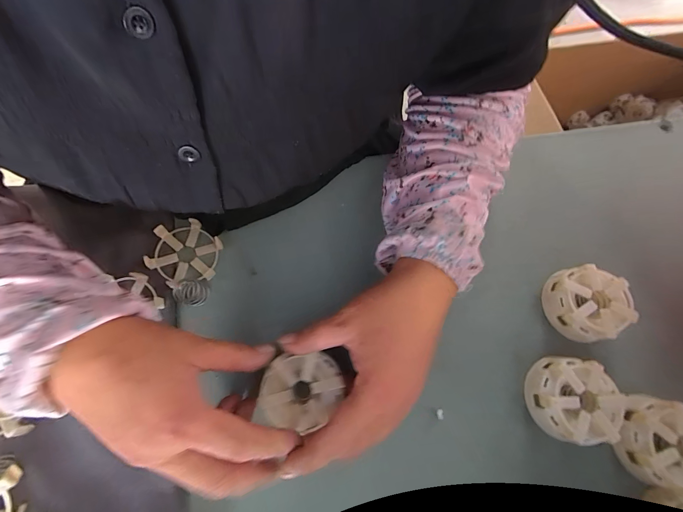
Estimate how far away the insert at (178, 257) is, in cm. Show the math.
Opposite edges: (143, 256), (218, 256)
Real size ≈ 7.0 cm
Apparent size = 218 - 143 = 75 px
Focal length ≈ 320 px
Depth = focal length * real size / apparent size = 320 * 7.0 / 75 = 29.9 cm
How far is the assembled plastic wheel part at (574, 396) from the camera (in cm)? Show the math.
Opposite edges: (524, 401), (625, 401)
Real size ≈ 8.5 cm
Apparent size = 625 - 524 = 101 px
Depth = focal length * real size / apparent size = 320 * 8.5 / 101 = 26.9 cm
